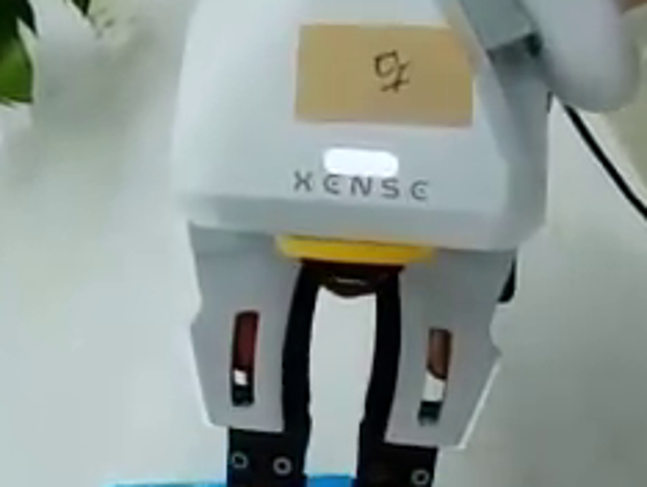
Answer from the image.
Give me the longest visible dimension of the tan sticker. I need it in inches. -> 1.0in.
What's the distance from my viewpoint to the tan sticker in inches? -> 3.3in.
